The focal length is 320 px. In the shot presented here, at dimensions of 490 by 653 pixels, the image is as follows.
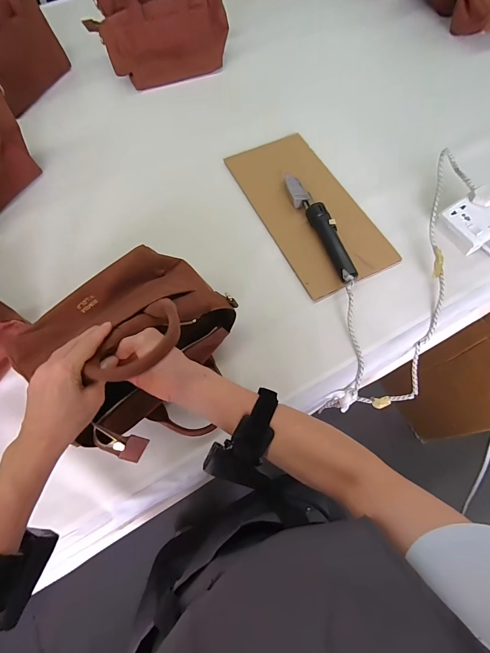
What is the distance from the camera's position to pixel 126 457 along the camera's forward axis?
0.407 m

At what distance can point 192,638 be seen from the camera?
216 mm

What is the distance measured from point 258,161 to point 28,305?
1.736 feet

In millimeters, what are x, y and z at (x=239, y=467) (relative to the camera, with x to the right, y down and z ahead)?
(-5, 149, 334)

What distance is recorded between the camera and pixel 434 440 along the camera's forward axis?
1171 mm

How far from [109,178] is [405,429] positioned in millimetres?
1367

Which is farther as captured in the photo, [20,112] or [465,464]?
[465,464]

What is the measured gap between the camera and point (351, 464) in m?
0.281

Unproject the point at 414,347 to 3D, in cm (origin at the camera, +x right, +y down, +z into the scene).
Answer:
(30.0, 3.7, 56.3)

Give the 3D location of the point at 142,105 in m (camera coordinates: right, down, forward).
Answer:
(-0.292, -0.633, 0.918)

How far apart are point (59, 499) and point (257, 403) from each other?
304 millimetres

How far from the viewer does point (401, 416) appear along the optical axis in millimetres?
1299

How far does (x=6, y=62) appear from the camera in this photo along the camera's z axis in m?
0.753

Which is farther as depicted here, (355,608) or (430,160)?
(430,160)

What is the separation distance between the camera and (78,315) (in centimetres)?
44.6

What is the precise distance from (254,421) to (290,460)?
0.165 ft

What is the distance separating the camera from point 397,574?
0.619 feet

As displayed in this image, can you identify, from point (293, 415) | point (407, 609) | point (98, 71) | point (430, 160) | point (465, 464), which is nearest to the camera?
point (407, 609)

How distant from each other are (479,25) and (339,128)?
0.453 metres

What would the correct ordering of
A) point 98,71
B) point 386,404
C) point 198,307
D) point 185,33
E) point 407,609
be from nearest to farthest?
point 407,609 → point 198,307 → point 386,404 → point 185,33 → point 98,71

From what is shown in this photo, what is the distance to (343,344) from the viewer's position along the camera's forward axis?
52.6 cm

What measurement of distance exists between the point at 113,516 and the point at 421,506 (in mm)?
383

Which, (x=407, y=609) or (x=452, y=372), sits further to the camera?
(x=452, y=372)
